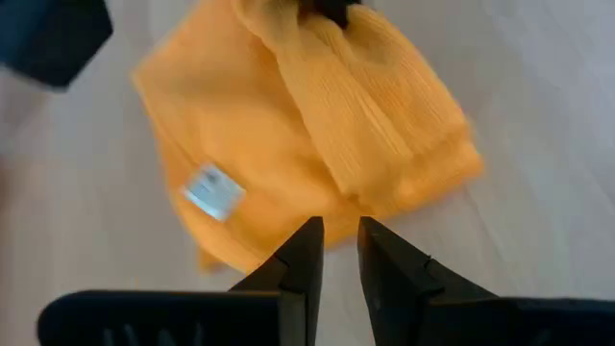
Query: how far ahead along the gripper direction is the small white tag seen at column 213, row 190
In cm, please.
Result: It's 5 cm.
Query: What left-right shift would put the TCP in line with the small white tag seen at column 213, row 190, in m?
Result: 0.06 m left, approximately.
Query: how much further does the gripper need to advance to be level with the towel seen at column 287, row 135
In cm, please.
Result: Roughly 6 cm ahead of the tips.
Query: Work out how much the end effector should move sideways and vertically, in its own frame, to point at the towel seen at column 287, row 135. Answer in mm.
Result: The gripper should go 21 mm left and 22 mm up.
